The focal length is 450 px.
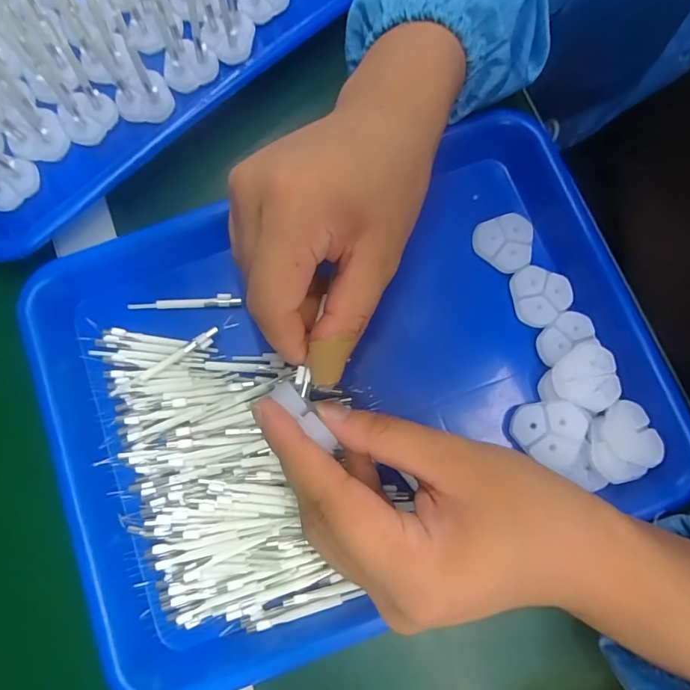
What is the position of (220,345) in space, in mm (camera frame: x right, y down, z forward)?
(-76, 1, 272)

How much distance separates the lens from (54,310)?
262 millimetres

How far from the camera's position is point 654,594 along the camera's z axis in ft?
0.608

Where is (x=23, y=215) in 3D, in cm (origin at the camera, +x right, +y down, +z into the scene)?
(-21.6, -8.6, 29.0)

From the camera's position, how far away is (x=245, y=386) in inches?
10.41

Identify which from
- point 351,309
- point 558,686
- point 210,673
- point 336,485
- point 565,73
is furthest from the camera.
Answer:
point 565,73

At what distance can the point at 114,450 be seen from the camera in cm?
25.3

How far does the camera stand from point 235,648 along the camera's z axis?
0.231 m

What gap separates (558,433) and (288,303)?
0.575ft

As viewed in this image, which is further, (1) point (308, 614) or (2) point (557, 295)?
(2) point (557, 295)

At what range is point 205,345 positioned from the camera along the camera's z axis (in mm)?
267

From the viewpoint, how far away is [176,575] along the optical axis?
0.767 ft

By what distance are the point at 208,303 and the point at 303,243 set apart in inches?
4.88

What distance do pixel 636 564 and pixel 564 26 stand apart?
0.309 meters

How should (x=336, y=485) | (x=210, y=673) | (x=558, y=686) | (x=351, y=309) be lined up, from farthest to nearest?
(x=558, y=686), (x=210, y=673), (x=351, y=309), (x=336, y=485)

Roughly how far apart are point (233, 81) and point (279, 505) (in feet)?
0.860

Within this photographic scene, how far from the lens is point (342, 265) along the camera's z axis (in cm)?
20.3

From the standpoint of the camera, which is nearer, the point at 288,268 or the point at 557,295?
the point at 288,268

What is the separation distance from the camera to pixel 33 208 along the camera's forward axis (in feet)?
0.957

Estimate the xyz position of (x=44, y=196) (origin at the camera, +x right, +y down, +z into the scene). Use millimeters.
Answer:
(-204, -100, 294)

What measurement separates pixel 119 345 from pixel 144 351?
0.64 inches

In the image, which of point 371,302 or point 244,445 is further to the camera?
point 244,445

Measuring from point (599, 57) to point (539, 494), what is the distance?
0.910 feet
